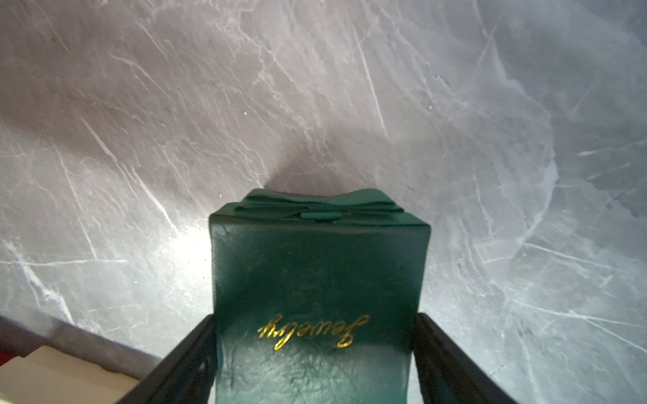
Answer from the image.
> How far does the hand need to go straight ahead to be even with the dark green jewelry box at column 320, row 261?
0.5 cm from the fingertips.
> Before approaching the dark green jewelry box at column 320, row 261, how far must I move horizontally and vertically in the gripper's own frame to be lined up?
Shift 0.1 cm right and 2.8 cm up.
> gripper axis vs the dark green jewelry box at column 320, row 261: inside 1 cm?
no
